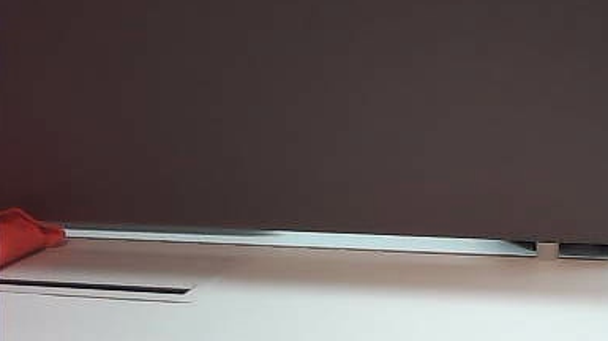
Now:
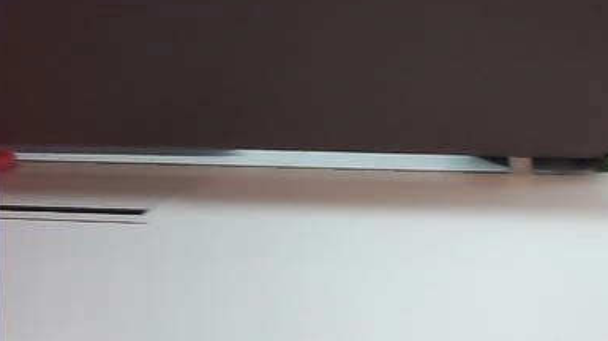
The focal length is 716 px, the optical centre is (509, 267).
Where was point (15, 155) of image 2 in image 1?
[65, 232]
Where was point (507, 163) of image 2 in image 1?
[534, 248]
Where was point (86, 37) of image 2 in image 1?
[139, 124]
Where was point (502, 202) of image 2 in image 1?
[529, 287]
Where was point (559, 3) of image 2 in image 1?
[587, 100]
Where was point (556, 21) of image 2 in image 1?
[584, 116]
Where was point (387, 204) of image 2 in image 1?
[417, 287]
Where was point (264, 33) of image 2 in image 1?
[306, 124]
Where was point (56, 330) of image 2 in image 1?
out of view
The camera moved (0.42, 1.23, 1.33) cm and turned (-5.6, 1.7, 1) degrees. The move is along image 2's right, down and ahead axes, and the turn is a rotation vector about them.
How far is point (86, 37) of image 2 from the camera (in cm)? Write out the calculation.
Same point in image 1: (139, 124)
Lens distortion: small
Corrected for the turn = (139, 124) rotated by (5.6, -1.7, -1) degrees = (99, 54)
Disparity in y = 54 - 37 = 17 px
Pixels from centre = 54 - 267 = -213 px
Depth = (focal length × move down - pixels from centre × move ahead) / disparity = (716 × 1.23 - (-213) × 1.33) / 17 = (880.68 - (-283.29)) / 17 = 1163.97 / 17 = 68.5 cm
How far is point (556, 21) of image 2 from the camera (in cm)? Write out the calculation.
Same point in image 1: (584, 116)
Lens distortion: small
Corrected for the turn = (584, 116) rotated by (5.6, -1.7, -1) degrees = (561, 40)
Disparity in y = 40 - 21 = 19 px
Pixels from centre = 40 - 267 = -227 px
Depth = (focal length × move down - pixels from centre × move ahead) / disparity = (716 × 1.23 - (-227) × 1.33) / 19 = (880.68 - (-301.91)) / 19 = 1182.59 / 19 = 62.2 cm
